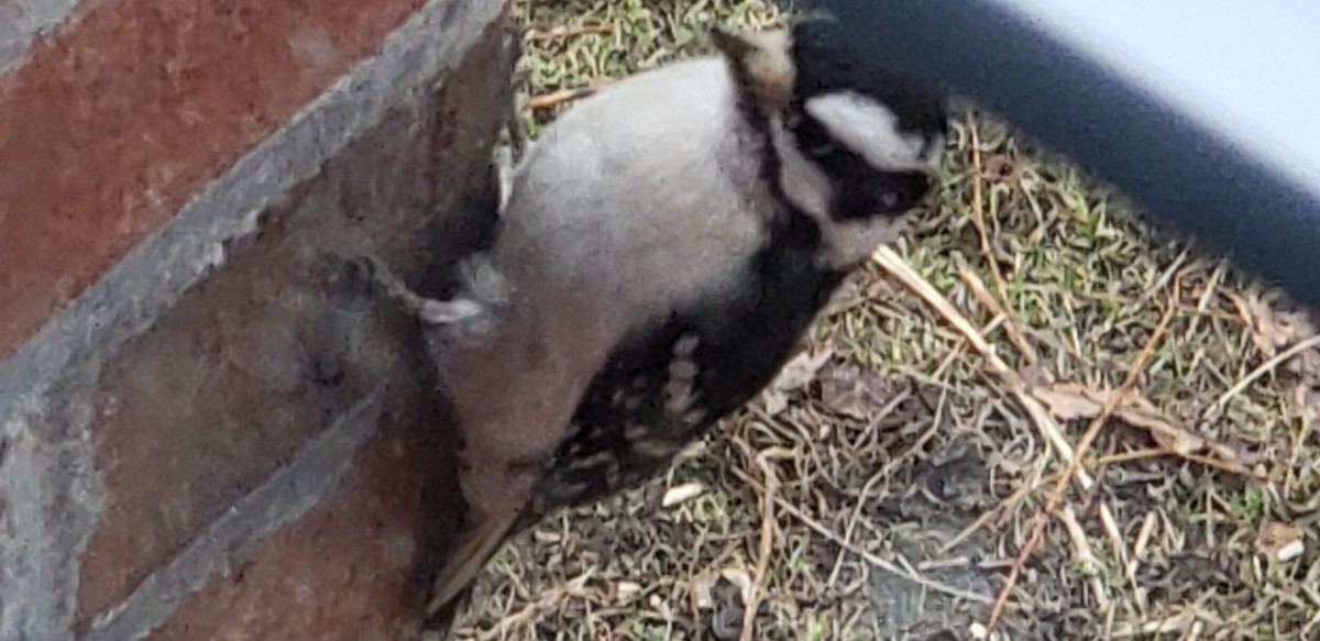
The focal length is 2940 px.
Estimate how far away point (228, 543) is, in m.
0.59
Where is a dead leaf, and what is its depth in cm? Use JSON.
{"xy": [1134, 417], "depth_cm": 93.6}
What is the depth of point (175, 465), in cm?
55.5
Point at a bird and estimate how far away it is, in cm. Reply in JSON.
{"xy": [664, 265], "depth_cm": 64.6}
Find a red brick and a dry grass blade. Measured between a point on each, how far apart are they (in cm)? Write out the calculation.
Red brick: pixel (276, 338), depth ≈ 56.3 cm
Dry grass blade: pixel (1078, 456), depth ≈ 92.6 cm
Gap across the image ≈ 21.0 cm
Depth gap = 92.6 - 56.3 = 36.3 cm
Straight-line distance = sqrt(gap across the image^2 + depth gap^2) = sqrt(21.0^2 + 36.3^2) = 41.9 cm
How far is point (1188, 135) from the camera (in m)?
0.34
